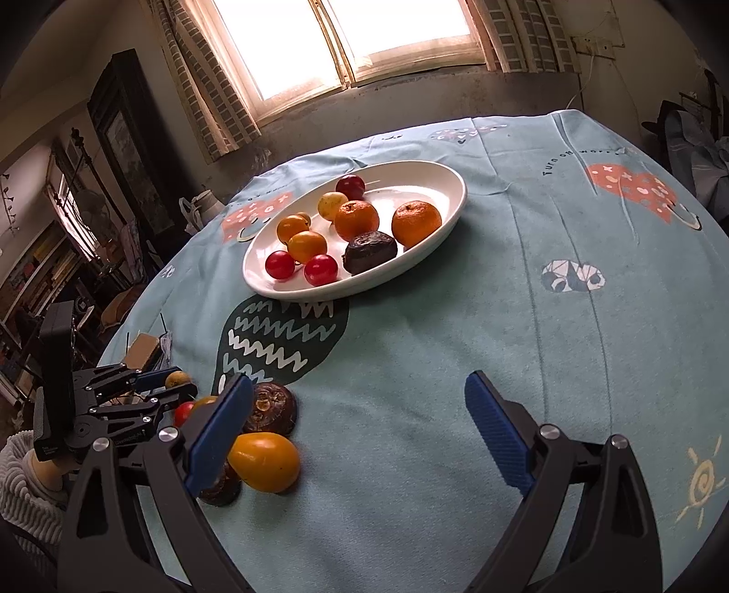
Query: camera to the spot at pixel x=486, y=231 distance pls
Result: 22.9 centimeters.
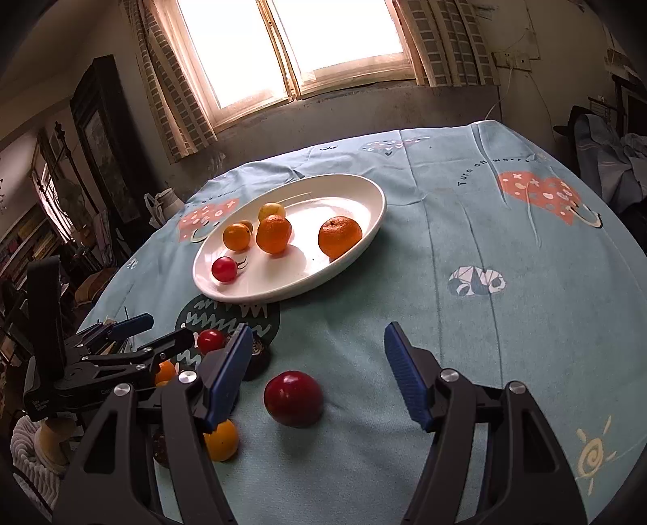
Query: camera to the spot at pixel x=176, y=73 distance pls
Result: 79.4 centimeters.
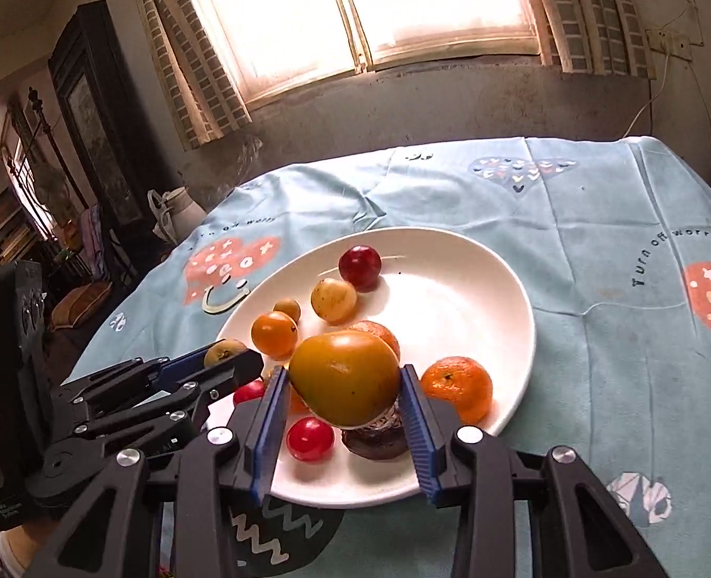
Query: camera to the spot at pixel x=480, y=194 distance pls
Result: 35.4 centimeters.
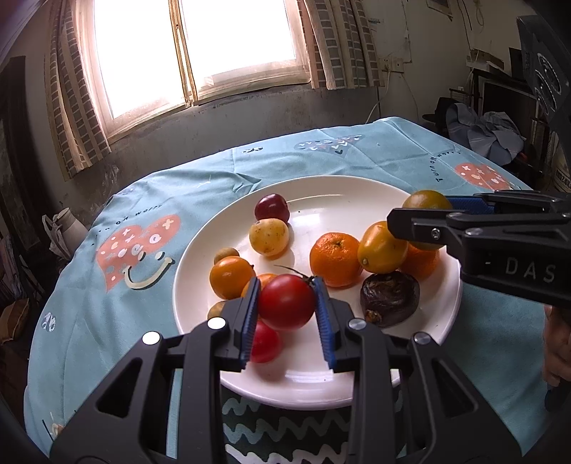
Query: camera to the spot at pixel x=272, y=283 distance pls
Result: 10.5 centimeters.
